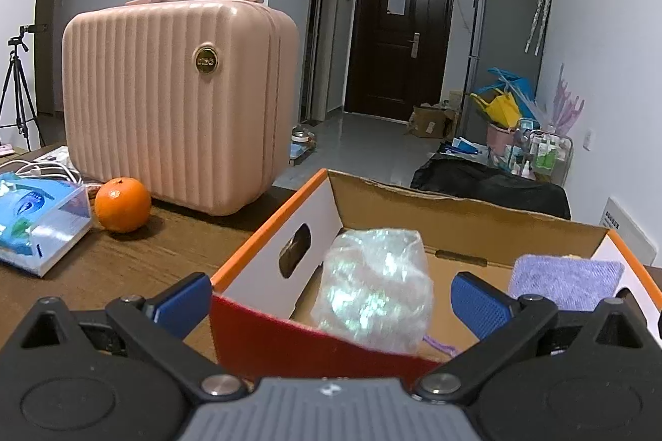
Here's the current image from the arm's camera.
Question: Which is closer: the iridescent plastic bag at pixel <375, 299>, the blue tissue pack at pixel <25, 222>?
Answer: It's the iridescent plastic bag.

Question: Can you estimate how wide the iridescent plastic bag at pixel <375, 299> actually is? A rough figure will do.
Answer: Something like 0.06 metres.

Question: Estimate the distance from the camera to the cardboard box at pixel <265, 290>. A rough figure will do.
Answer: Roughly 0.25 metres from the viewpoint.

